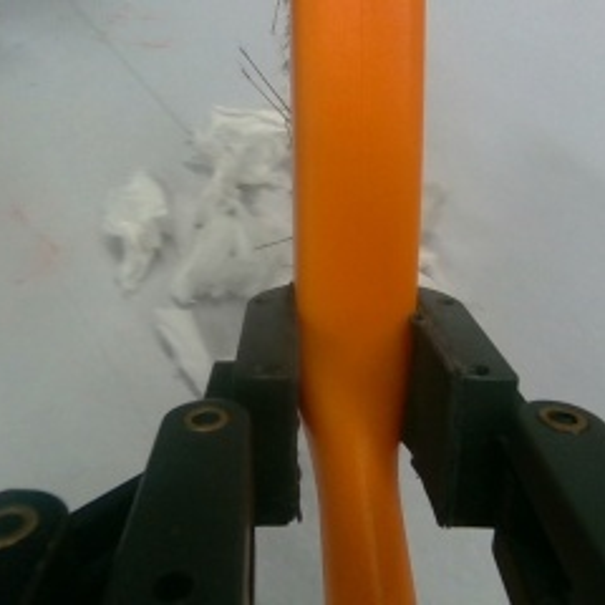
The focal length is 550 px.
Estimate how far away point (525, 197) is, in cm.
24.0
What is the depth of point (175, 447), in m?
0.066
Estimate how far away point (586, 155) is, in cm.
24.7
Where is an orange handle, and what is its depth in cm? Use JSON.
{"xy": [356, 36], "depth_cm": 8.4}
